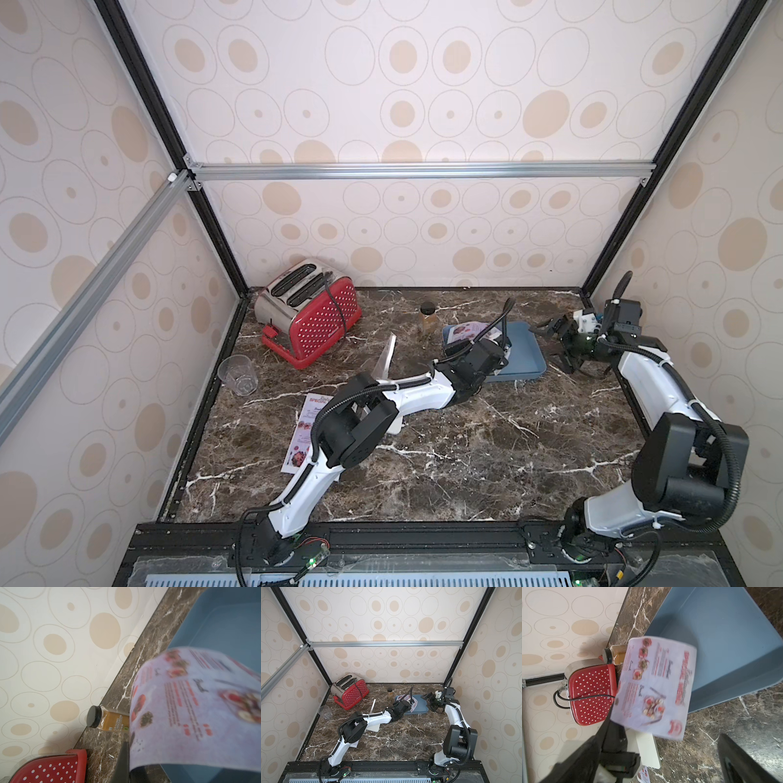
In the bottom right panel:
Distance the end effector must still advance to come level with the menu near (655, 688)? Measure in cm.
~10.7 cm

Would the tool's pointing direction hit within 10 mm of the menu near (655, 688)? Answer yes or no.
no

